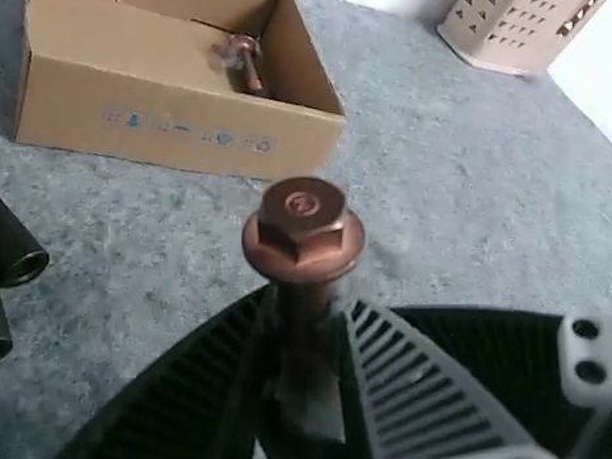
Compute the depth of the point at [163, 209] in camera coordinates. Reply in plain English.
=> The depth is 270 mm.
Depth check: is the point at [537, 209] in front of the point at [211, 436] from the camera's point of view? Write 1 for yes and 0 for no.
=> 0
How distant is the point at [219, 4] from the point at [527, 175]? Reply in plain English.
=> My estimate is 268 mm.
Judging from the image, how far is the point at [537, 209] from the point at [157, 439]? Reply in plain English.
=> Somewhere around 399 mm.
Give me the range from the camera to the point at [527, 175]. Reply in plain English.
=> About 467 mm from the camera.
